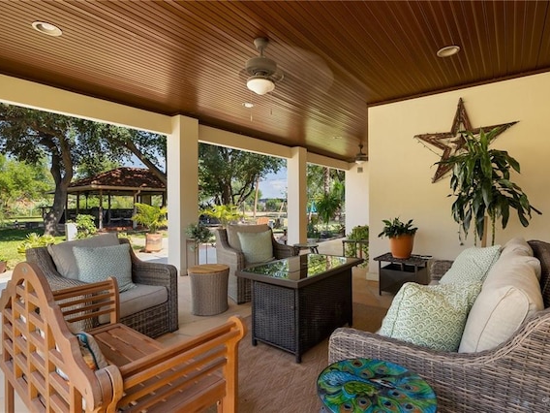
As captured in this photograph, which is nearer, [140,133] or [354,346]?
[354,346]

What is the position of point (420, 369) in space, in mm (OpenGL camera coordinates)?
(585, -654, -1195)

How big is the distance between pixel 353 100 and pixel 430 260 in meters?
2.60

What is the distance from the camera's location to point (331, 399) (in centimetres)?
101

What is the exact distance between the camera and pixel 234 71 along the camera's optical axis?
3.61 m

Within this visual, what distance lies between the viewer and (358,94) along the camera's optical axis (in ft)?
14.5

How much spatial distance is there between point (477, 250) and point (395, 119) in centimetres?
284

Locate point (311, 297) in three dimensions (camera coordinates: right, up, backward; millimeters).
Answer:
(304, -749, -2507)

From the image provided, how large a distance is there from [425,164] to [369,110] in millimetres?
1267

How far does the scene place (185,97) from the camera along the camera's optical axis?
14.9 feet

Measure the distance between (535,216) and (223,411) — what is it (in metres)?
4.10

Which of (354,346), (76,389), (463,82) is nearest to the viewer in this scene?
(76,389)

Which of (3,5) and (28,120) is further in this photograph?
(28,120)

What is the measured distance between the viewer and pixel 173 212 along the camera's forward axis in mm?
5424

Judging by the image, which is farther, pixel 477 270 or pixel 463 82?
pixel 463 82

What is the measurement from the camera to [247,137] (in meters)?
6.93

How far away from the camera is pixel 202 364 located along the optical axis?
1.36 m

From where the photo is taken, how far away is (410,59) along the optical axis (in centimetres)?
329

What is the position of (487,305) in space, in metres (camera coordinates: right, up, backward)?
(0.83, -0.39, -1.16)

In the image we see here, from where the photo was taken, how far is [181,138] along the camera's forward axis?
5343mm

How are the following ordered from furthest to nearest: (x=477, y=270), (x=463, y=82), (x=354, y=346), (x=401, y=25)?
(x=463, y=82), (x=401, y=25), (x=477, y=270), (x=354, y=346)

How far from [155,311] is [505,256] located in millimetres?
2743

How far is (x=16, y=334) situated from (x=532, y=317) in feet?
7.50
